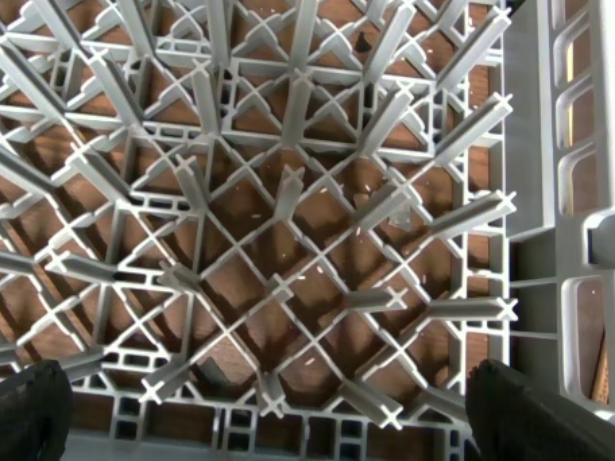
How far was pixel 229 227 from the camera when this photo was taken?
0.941 feet

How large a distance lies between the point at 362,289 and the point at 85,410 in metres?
0.190

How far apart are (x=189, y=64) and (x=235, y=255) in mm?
140

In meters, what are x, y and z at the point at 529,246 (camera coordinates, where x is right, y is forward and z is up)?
(0.141, 0.295, -0.010)

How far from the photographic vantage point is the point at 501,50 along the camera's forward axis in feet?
1.097

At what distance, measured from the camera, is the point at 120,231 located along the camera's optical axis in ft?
0.893

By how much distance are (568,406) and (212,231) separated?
0.235m

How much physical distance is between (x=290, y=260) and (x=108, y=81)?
152mm

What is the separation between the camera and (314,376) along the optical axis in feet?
0.923

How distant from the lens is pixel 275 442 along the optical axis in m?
0.268

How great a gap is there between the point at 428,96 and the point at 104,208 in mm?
234

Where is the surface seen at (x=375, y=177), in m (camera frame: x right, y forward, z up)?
(0.046, 0.307, 0.037)

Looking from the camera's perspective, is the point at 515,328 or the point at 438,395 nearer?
the point at 438,395

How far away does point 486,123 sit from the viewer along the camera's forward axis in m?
0.254

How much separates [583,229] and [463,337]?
0.303 ft

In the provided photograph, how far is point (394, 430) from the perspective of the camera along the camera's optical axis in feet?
0.919

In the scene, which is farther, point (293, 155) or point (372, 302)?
point (293, 155)

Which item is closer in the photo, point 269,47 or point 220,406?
point 220,406

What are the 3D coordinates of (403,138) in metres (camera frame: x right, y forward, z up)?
(0.067, 0.318, 0.065)

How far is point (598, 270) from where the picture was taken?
0.232 metres

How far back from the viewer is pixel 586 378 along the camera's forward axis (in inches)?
12.05
